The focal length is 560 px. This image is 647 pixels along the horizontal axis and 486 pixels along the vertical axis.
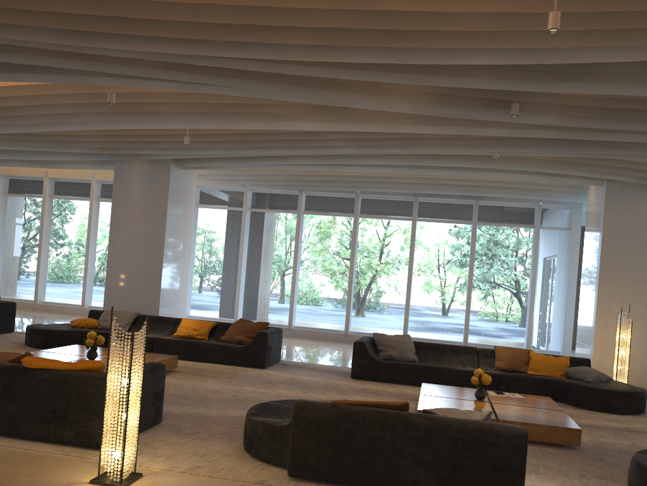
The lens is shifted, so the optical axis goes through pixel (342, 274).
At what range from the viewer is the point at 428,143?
8.33 m

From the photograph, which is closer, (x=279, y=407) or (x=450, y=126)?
(x=279, y=407)

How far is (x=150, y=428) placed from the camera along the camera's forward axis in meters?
5.07

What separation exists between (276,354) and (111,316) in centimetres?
541

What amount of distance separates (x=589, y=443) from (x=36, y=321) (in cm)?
1152

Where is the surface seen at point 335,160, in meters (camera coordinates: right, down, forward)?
(-0.14, -2.03, 9.90)

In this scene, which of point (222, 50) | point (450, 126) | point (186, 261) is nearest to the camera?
point (222, 50)

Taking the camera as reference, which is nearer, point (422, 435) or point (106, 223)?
point (422, 435)

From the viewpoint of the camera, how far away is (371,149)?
28.7ft

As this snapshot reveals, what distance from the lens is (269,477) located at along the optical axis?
4114mm

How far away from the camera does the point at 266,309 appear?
45.2ft

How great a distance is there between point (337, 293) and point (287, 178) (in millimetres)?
2962

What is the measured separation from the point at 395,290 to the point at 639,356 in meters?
5.35

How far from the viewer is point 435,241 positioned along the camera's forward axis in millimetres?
13118

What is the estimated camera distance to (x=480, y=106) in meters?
6.40

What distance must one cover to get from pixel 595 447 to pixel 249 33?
5238mm

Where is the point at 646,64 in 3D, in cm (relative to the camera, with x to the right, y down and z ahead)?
(285, -198, 527)

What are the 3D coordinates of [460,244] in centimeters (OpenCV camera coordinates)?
(274, -71, 1302)

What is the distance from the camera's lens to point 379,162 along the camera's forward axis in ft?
31.6

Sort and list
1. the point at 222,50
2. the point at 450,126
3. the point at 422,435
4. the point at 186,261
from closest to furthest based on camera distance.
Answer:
the point at 422,435
the point at 222,50
the point at 450,126
the point at 186,261

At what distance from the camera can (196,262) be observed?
14119mm

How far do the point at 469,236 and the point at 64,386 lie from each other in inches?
399
